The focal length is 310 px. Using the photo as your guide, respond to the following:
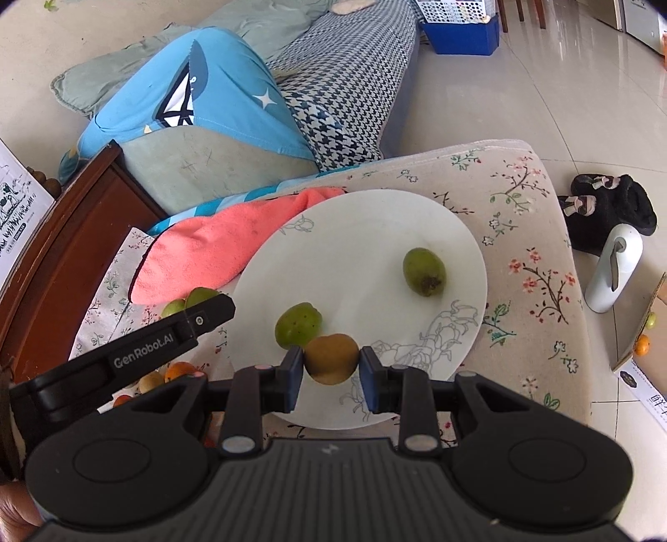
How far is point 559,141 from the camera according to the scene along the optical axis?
633mm

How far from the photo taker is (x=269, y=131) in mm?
339

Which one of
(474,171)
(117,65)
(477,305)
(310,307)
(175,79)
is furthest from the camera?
(117,65)

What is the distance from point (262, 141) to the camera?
34.7 cm

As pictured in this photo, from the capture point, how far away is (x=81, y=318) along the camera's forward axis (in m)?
0.367

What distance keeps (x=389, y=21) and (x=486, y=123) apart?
51.6 centimetres

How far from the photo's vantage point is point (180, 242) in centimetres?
34.5

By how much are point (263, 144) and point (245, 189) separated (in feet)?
0.321

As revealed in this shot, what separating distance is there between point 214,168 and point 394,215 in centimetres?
28.9

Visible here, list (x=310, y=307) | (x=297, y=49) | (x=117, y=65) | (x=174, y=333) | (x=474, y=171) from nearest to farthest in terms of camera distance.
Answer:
(x=174, y=333) → (x=310, y=307) → (x=474, y=171) → (x=117, y=65) → (x=297, y=49)

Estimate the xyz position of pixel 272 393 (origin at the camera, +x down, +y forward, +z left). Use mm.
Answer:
(35, 91, 18)

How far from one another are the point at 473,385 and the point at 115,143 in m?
0.581

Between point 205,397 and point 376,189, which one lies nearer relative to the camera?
point 205,397

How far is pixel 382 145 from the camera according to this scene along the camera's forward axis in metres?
0.651

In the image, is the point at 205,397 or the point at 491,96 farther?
the point at 491,96

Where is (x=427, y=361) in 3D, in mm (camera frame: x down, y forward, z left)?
(48, 175, -59)

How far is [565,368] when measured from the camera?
0.144m

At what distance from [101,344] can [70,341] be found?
62 mm

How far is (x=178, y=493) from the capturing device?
3.9cm

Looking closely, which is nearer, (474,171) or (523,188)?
(523,188)

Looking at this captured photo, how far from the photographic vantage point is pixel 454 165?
0.275m

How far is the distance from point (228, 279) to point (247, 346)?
3.86 inches

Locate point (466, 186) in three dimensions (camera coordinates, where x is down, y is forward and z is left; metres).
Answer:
(-0.087, 0.255, -0.125)
